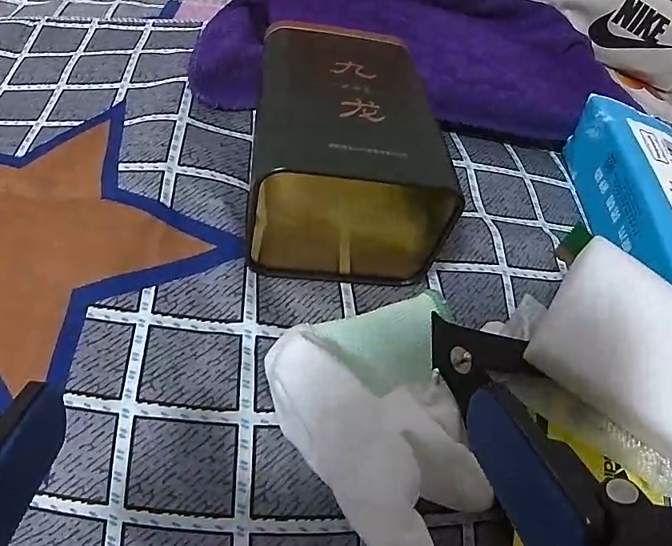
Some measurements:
Query: How far is the crumpled white soft cloth at (356,437) from where the picture was taken? Reply in plain English.
Result: Its depth is about 5.4 inches.
Query: I need the actual distance from the pale green cloth at (380,341) to the crumpled white soft cloth at (356,437), not the on-screen one. Reply in plain English.
Result: Around 2.4 inches, point to point.
Query: Is the pale green cloth at (380,341) more remote from the camera than the blue pack at (628,189)? Answer yes or no.
Result: No
